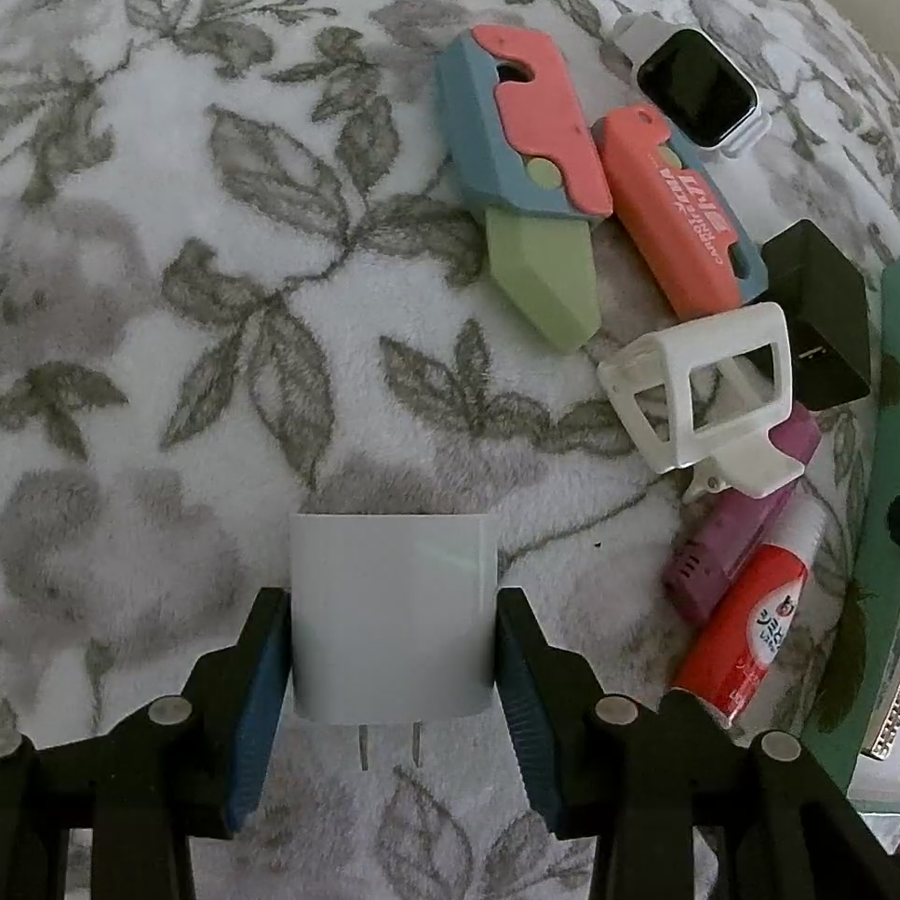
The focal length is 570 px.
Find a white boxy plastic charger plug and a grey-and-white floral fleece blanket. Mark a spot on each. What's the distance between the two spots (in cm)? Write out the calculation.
White boxy plastic charger plug: at (393, 618), depth ≈ 10.8 cm
Grey-and-white floral fleece blanket: at (15, 283), depth ≈ 12.4 cm
Difference in the image plane ≈ 12.7 cm
Depth difference = 12.4 - 10.8 = 1.6 cm
Straight-line distance = sqrt(difference in the image plane^2 + depth difference^2) = sqrt(12.7^2 + 1.6^2) = 12.8 cm
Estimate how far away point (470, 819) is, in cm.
12.8
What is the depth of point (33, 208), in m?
0.127
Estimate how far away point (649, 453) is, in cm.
13.8
